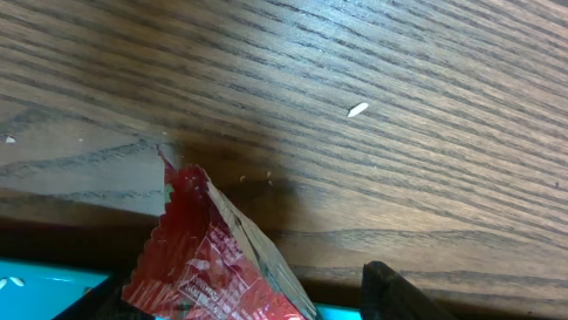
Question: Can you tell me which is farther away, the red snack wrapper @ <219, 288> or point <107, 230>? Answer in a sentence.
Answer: Comparing point <107, 230> and the red snack wrapper @ <219, 288>, the more distant object is point <107, 230>.

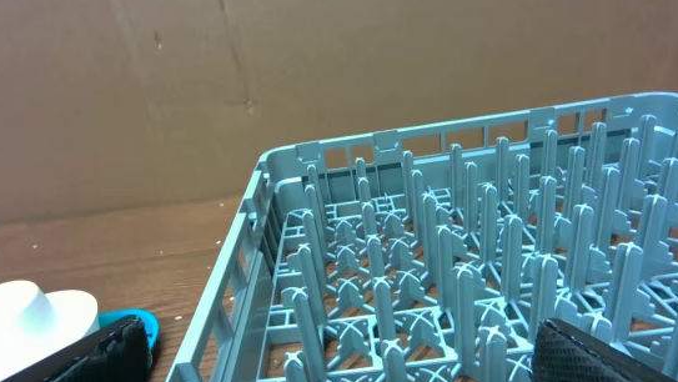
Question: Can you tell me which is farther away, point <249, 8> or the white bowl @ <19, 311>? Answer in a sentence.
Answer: Comparing the white bowl @ <19, 311> and point <249, 8>, the more distant object is point <249, 8>.

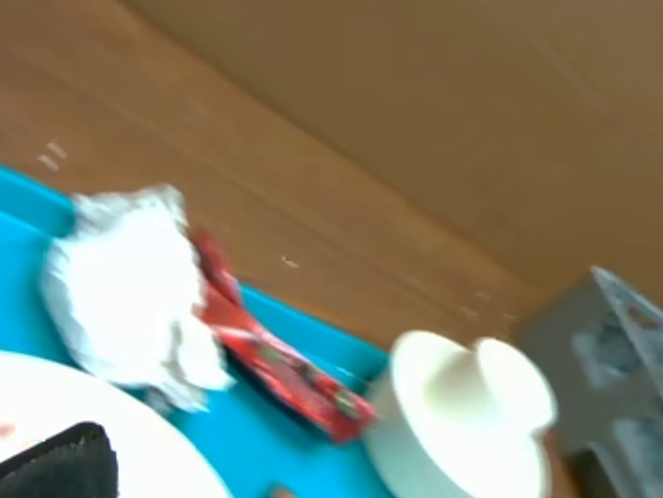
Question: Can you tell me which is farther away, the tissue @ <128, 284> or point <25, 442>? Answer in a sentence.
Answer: Comparing point <25, 442> and the tissue @ <128, 284>, the more distant object is the tissue @ <128, 284>.

